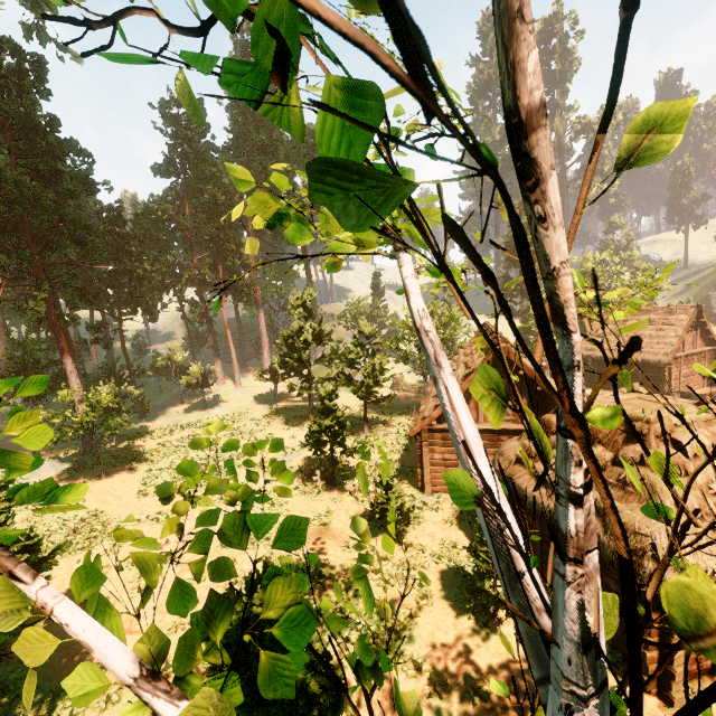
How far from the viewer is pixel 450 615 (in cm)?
1190

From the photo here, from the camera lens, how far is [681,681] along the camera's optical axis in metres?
8.75

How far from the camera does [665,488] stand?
9.01 metres

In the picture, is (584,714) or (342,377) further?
(342,377)

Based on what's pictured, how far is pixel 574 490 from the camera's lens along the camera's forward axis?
118 cm

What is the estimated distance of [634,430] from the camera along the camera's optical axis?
226 cm

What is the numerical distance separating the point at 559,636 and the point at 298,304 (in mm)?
29571

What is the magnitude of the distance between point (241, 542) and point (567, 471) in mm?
2025

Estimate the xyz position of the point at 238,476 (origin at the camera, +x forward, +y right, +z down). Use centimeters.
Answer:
(2327, -774, 767)

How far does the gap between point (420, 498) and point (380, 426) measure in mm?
9506

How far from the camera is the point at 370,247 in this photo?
12.0 ft

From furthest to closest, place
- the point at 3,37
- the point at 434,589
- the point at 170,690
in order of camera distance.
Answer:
the point at 3,37 > the point at 434,589 > the point at 170,690

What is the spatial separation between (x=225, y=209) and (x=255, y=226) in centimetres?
4731

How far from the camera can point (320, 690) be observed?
5.81 meters

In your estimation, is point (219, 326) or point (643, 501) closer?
point (643, 501)

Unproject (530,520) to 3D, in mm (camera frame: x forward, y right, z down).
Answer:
(13156, 6352, 5982)

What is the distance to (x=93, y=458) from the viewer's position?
84.5 feet

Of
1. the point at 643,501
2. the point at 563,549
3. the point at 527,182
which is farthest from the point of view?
the point at 643,501

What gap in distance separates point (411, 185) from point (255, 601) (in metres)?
6.35

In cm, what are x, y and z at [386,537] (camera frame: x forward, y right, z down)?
(457, 36, 229)

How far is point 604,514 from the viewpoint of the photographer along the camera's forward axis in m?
9.61

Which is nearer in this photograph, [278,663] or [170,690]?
[170,690]

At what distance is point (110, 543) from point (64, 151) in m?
29.4
